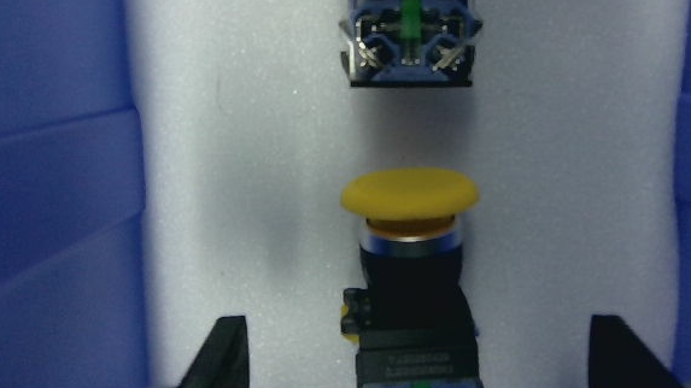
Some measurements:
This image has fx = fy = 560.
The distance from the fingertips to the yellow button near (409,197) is 3.8 cm.
